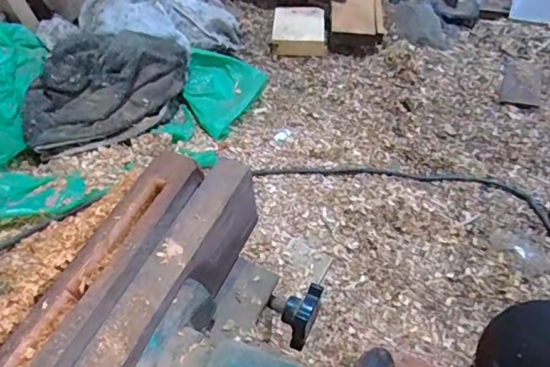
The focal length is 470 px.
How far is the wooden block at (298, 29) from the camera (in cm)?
92.7
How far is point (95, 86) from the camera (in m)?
0.628
